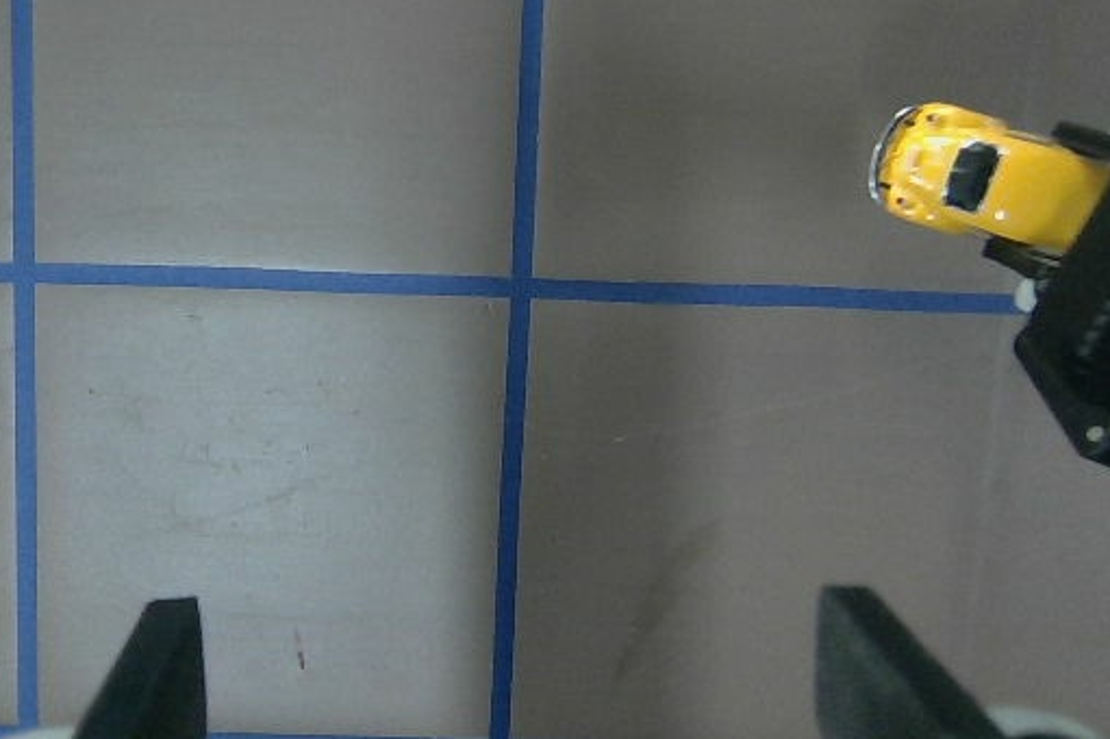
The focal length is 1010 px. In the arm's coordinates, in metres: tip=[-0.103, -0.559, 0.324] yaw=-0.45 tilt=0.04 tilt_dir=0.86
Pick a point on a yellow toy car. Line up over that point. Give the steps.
Yellow toy car: at (952, 170)
Spot straight below the gripper: (448, 326)
Offset right in the image ≈ 0.184 m
Offset up in the image ≈ 0.069 m
Image right, in the arm's axes = (cos(yaw), sin(yaw)) = (cos(-0.45), sin(-0.45)) = (0.900, -0.435)
Image up, in the arm's axes = (-sin(yaw), cos(yaw)) = (0.435, 0.900)
Move = offset right × image right + offset up × image up = 0.184 × (0.900, -0.435) + 0.069 × (0.435, 0.900) = (0.196, -0.018) m
Target = tip + move = (-0.103, -0.559) + (0.196, -0.018) = (0.093, -0.577) m
Length of the move = √(0.196² + (-0.018)²) = 0.197 m
Lined up before the move (within 0.02 m)? 0.197 ≥ 0.02, so no
